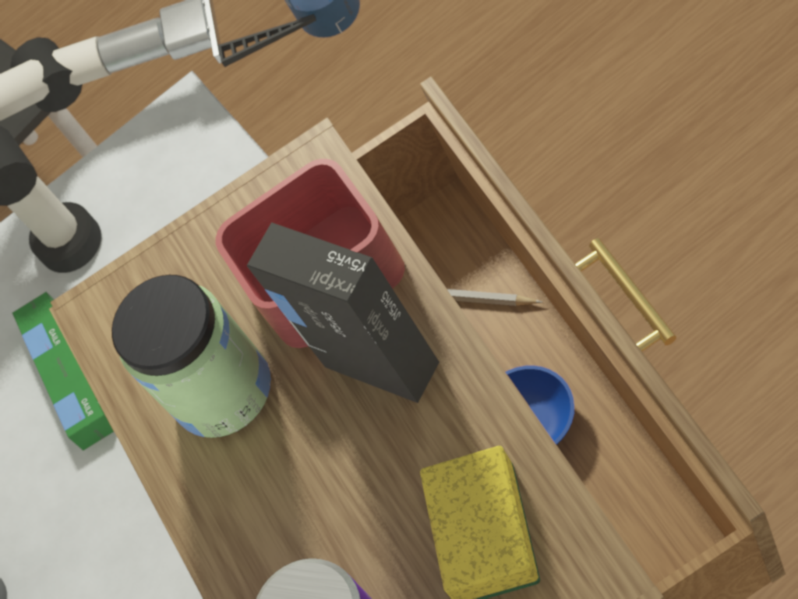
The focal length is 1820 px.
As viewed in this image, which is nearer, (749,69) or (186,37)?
(186,37)

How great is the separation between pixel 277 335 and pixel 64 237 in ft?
2.240

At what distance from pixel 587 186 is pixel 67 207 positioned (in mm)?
1040

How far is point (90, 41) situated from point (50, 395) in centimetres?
39.9

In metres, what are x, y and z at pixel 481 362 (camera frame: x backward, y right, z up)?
(-1.334, 0.060, -0.046)

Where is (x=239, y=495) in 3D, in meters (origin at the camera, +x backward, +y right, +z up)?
(-1.342, -0.118, -0.145)

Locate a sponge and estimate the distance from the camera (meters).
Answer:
(479, 526), 1.238 meters

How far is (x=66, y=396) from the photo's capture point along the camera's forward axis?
1923mm

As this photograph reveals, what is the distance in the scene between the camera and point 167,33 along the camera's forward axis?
2.003 metres

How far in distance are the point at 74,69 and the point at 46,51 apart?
0.131ft

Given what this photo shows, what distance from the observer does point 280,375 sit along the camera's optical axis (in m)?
1.379

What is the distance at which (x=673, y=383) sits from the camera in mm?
2642

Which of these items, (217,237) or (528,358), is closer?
(217,237)

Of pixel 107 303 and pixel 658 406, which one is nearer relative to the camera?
pixel 658 406

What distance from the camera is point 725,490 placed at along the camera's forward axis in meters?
1.255

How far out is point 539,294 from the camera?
1.508 m

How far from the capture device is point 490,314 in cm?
151.3

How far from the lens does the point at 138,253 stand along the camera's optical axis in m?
1.471
